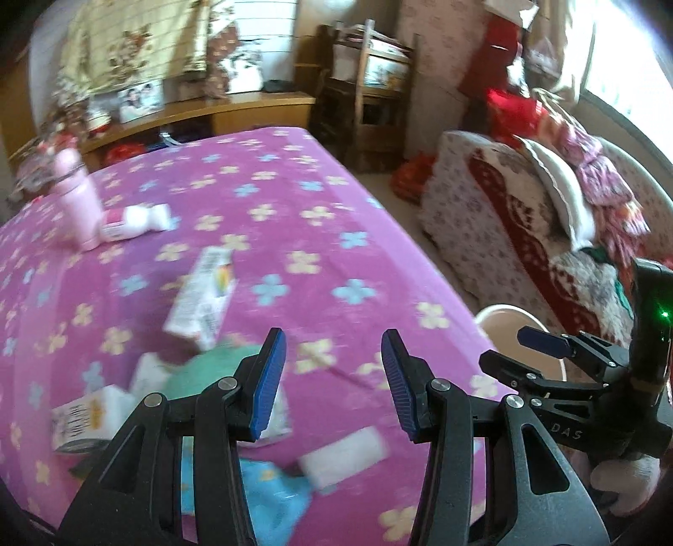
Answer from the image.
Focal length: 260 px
distant one of the point at (450, 185), the point at (358, 196): point at (450, 185)
depth to the point at (352, 63) (millimetres): 1044
the point at (443, 219) vs the point at (482, 206) farther: point at (443, 219)
